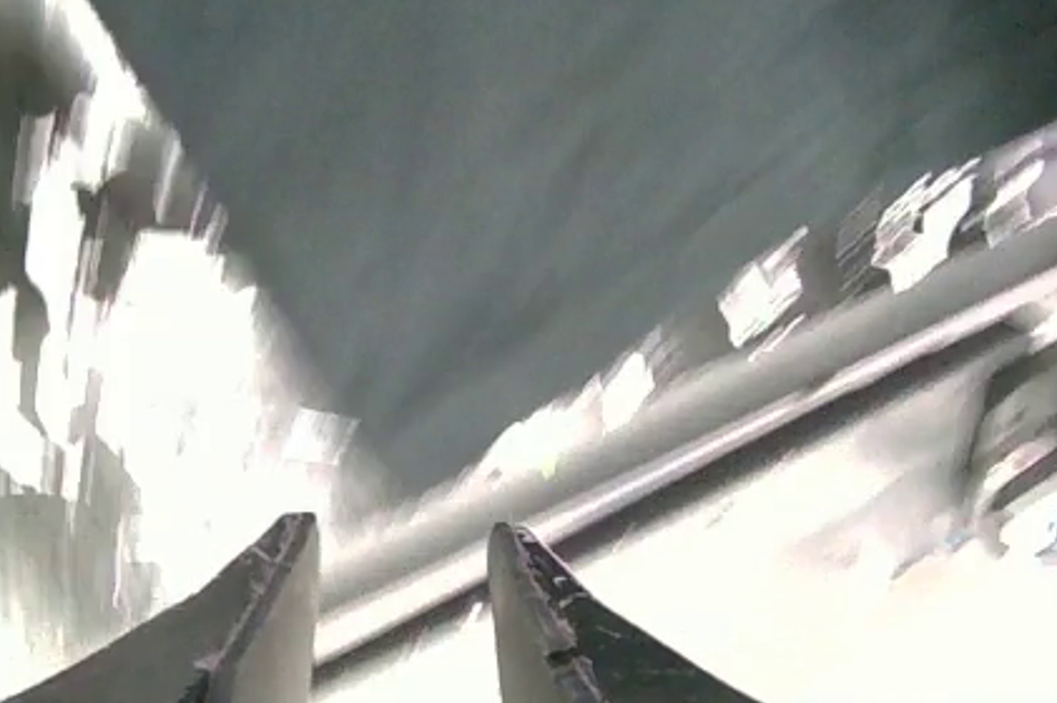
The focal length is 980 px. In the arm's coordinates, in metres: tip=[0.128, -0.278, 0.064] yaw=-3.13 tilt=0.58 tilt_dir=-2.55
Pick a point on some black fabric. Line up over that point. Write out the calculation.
Black fabric: at (503, 74)
Spot straight below the gripper: (262, 376)
Gap right in the image ~ 0.052 m
Gap up in the image ~ 0.053 m
Image right, in the arm's axes = (cos(yaw), sin(yaw)) = (cos(-3.13), sin(-3.13)) = (-1.000, -0.012)
Image up, in the arm's axes = (-sin(yaw), cos(yaw)) = (0.012, -1.000)
Move = gap right * image right + gap up * image up = 0.052 * (-1.000, -0.012) + 0.053 * (0.012, -1.000) = (-0.051, -0.054) m
New position = tip + move = (0.128, -0.278) + (-0.051, -0.054) = (0.077, -0.332) m
Length of the move = sqrt((-0.051)**2 + (-0.054)**2) = 0.074 m
Lined up already (within 0.02 m)? 0.074 >= 0.02, so no
